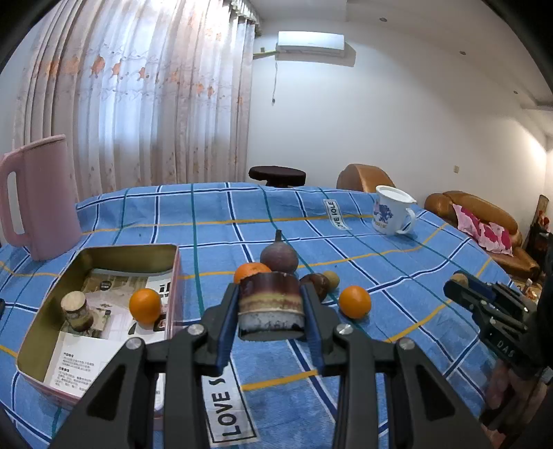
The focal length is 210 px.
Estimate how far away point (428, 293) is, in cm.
24.6
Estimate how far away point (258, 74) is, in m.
2.073
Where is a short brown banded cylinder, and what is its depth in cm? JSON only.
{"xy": [270, 302], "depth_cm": 9.4}
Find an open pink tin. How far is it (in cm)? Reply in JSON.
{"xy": [104, 249], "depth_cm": 21.3}
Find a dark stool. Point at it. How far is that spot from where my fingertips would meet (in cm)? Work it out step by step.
Where the fingertips would meet: at (270, 291), depth ≈ 13.1 cm
Dark stool: at (277, 174), depth ≈ 203.2 cm
Ahead = object depth − fingertip depth = 203.2 − 13.1 = 190.1 cm
Right of the fingertips ≈ 6.4 cm
Down from the fingertips ≈ -64.2 cm
Straight-line distance = √(ahead² + right² + down²) = √(190.1² + 6.4² + (-64.2)²) = 200.8 cm
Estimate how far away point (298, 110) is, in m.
2.215
